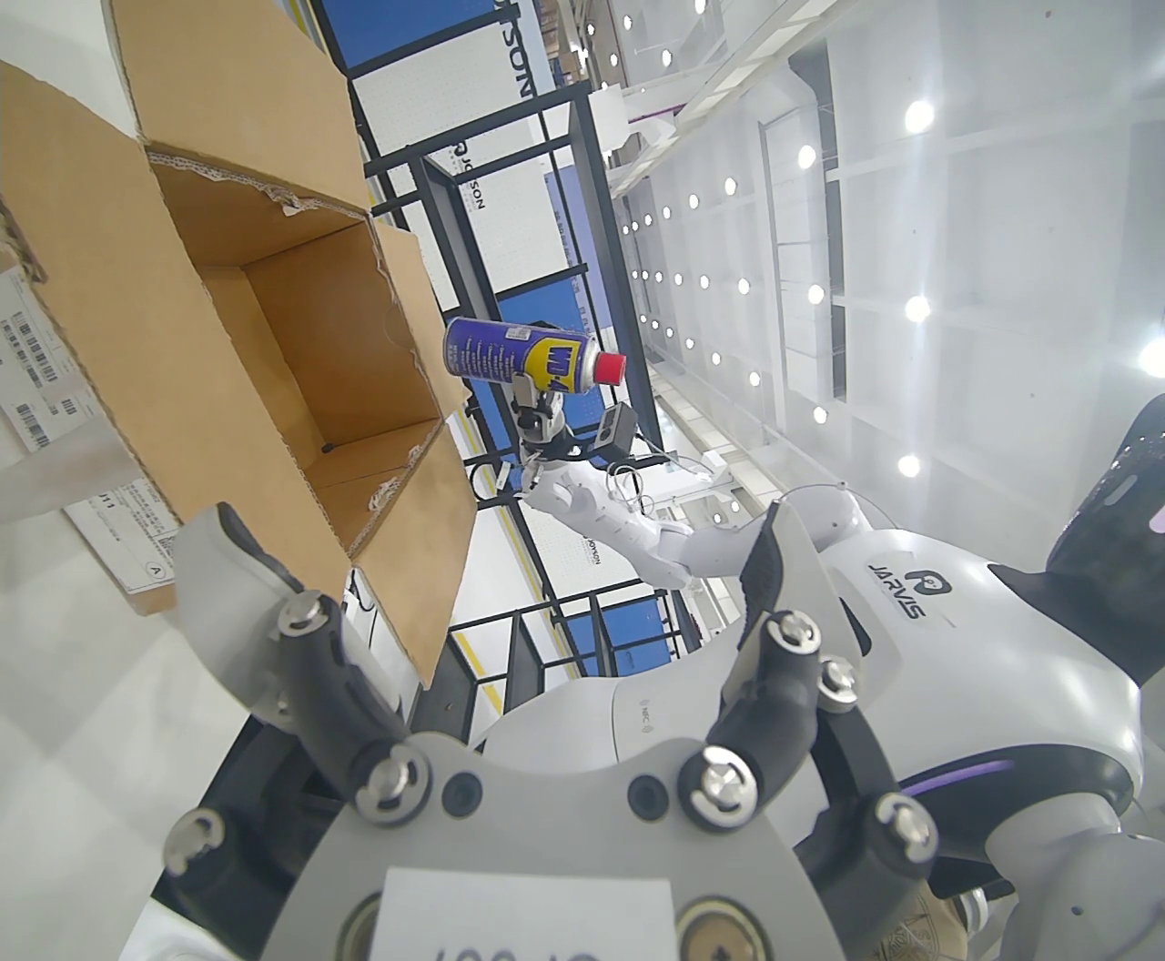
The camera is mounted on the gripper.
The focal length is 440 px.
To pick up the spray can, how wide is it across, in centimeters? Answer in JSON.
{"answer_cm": 5.5}
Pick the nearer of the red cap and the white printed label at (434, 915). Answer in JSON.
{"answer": "white printed label"}
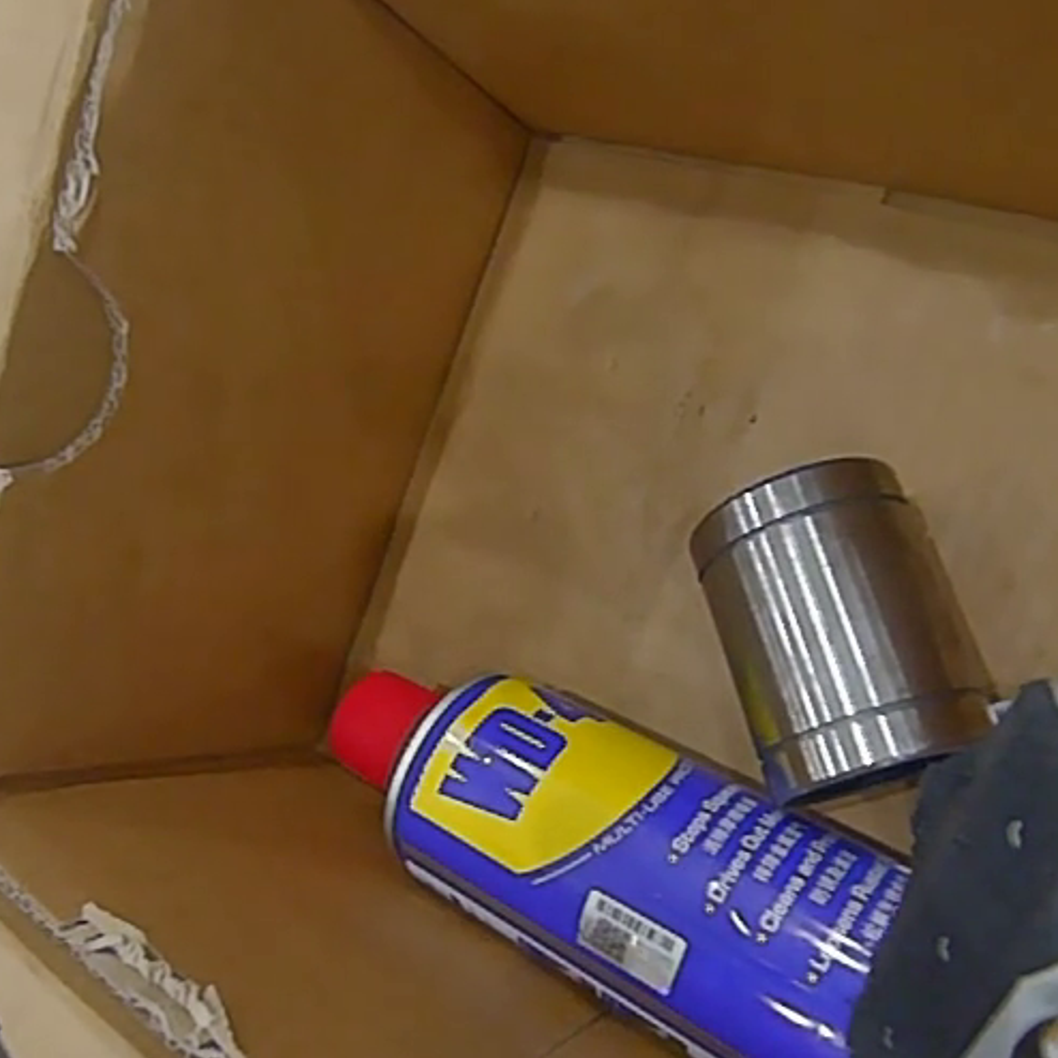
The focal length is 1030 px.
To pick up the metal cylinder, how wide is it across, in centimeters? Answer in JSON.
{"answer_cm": 5.1}
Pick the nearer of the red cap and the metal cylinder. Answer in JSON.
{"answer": "metal cylinder"}
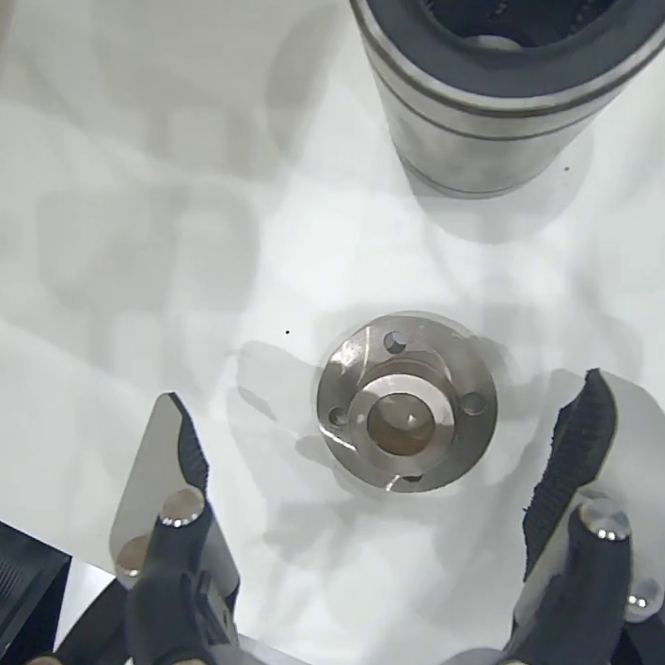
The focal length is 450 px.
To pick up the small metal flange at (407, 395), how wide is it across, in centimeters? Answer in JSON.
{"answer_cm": 5.5}
